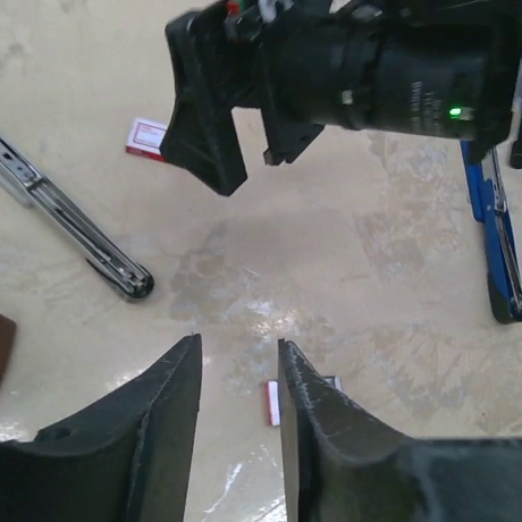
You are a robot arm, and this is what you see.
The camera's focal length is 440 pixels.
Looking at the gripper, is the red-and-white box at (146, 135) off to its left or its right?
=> left
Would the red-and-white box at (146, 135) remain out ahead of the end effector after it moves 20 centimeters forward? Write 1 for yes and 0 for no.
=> 1
